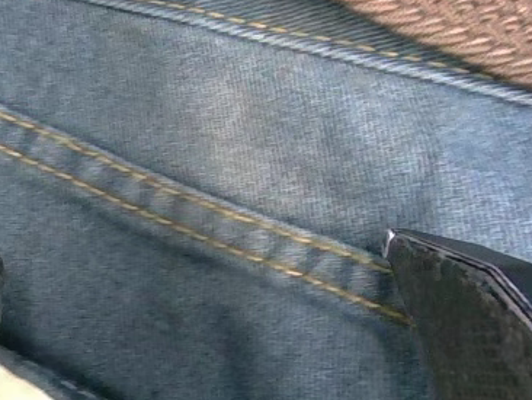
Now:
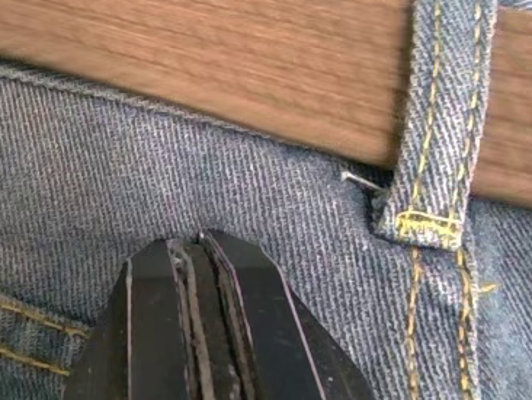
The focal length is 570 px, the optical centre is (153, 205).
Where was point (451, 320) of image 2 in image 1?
out of view
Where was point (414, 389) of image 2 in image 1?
out of view
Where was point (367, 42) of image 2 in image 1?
out of view
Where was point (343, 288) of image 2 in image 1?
out of view
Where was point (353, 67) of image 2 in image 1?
out of view
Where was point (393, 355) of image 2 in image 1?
out of view
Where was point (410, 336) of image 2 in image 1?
out of view
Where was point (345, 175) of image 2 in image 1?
out of view
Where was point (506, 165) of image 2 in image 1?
out of view
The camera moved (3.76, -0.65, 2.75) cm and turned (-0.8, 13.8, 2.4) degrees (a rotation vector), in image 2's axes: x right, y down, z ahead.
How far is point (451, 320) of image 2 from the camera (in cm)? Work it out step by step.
Same point in image 1: out of view, so can't triangulate
Depth by eye ≈ 8.9 cm
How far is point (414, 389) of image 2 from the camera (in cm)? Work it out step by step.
Same point in image 1: out of view, so can't triangulate
Depth by eye ≈ 8.9 cm
